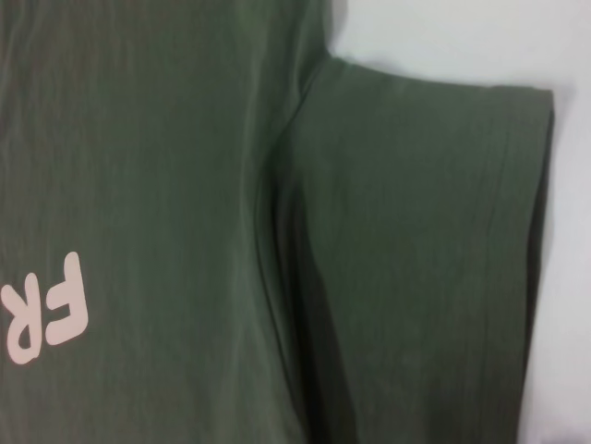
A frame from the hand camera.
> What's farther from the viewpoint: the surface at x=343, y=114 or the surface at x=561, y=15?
The surface at x=343, y=114
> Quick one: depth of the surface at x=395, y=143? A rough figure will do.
22 cm
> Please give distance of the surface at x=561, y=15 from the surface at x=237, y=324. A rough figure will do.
17 cm
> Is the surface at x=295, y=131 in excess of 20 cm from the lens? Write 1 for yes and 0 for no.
1
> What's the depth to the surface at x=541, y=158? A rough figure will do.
19 cm
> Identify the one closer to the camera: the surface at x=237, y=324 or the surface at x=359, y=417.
The surface at x=359, y=417
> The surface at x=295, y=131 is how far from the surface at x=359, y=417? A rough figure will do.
12 cm
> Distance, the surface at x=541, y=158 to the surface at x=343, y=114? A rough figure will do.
8 cm
